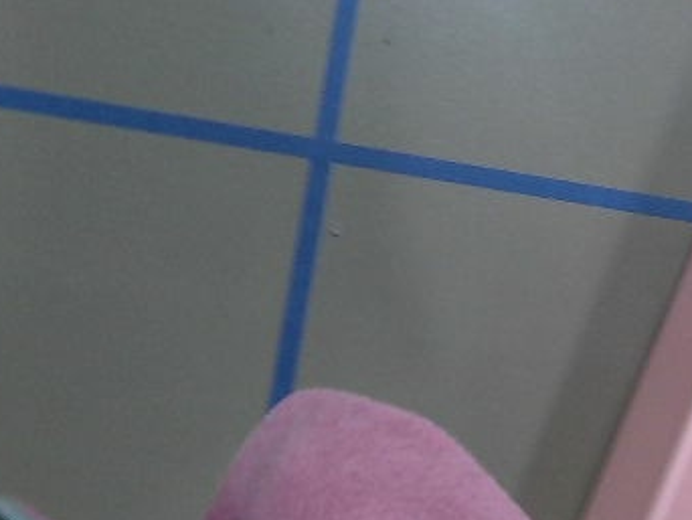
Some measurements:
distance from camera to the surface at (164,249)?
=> It's 433 mm away.
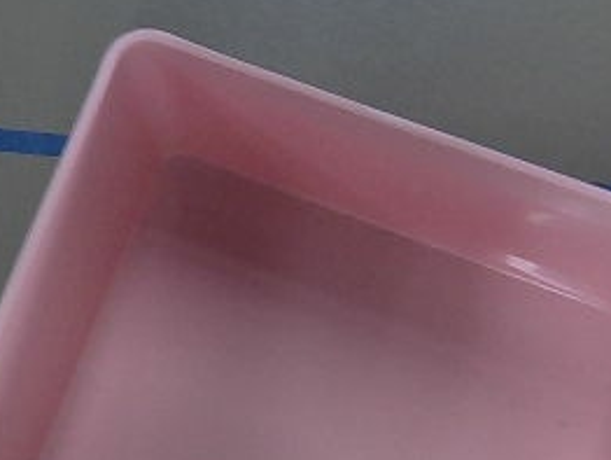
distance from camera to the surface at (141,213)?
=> It's 449 mm away.
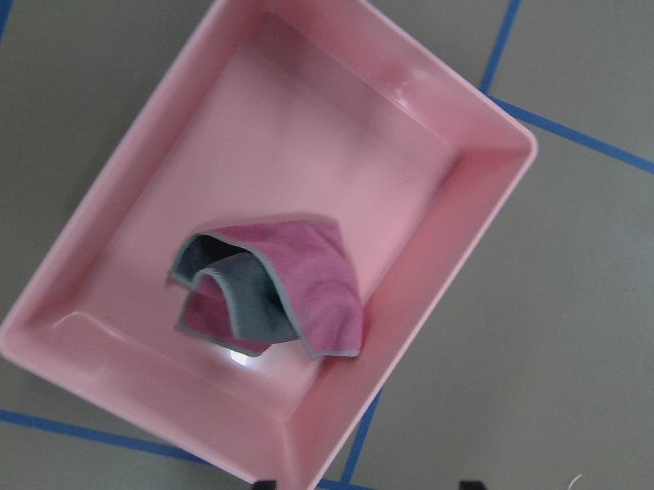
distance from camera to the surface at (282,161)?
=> It's 405 mm away.
